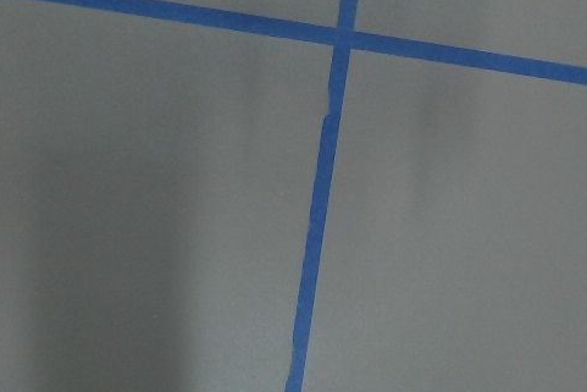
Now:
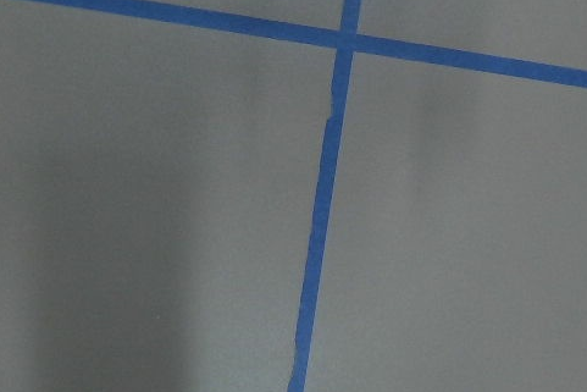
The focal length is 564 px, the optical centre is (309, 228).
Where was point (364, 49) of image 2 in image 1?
[361, 46]
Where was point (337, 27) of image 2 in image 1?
[334, 24]
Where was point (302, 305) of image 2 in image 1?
[299, 304]
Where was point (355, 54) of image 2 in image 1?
[353, 51]
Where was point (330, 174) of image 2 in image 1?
[327, 172]
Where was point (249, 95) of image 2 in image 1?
[246, 93]
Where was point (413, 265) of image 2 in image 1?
[411, 264]
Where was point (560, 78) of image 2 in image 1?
[560, 75]
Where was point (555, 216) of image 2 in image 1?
[555, 215]
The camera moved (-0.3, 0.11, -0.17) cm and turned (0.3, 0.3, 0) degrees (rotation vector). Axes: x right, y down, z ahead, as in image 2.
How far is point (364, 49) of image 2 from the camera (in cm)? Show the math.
Same point in image 1: (361, 46)
Lens distortion: small
Without the rotation = (361, 46) rotated by (-0.3, -0.3, 0) degrees = (358, 49)
Parallax in x = 358 - 364 = -6 px, too small to triangulate
Depth: about 32.8 cm
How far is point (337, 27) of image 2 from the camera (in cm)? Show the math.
Same point in image 1: (334, 24)
Lens distortion: small
Without the rotation = (334, 24) rotated by (-0.3, -0.3, 0) degrees = (331, 27)
Parallax in x = 331 - 337 = -6 px, too small to triangulate
Depth: about 32.6 cm
